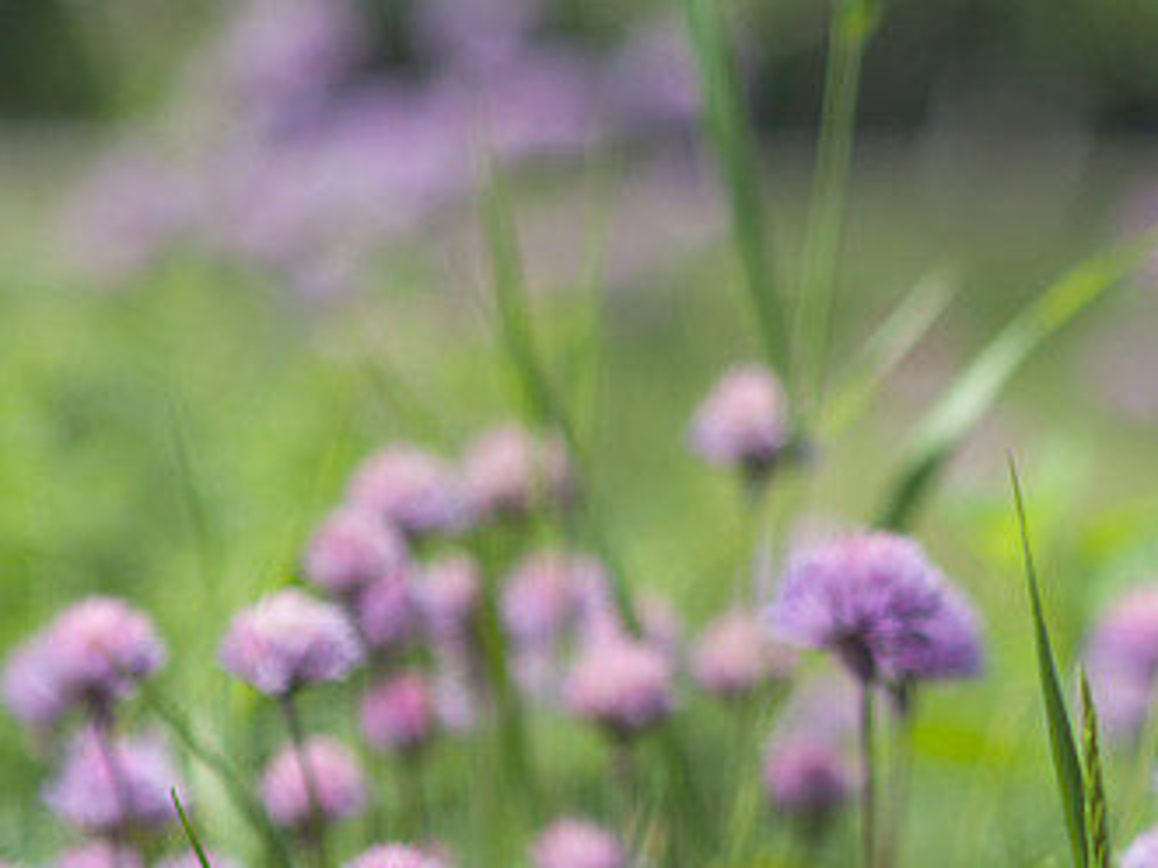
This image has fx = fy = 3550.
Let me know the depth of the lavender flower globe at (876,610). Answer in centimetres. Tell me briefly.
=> The depth is 56.0 cm.
